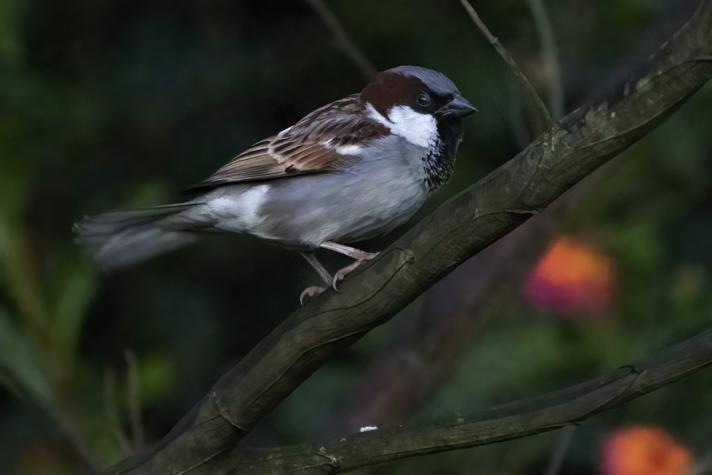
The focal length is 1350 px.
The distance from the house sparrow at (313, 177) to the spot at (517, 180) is 146 mm.
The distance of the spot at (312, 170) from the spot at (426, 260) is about 125 mm.
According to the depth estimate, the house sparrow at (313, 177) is 527 mm from the camera.
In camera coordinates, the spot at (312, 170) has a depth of 525 mm.
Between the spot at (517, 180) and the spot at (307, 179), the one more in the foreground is the spot at (517, 180).
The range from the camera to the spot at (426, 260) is 411 mm.
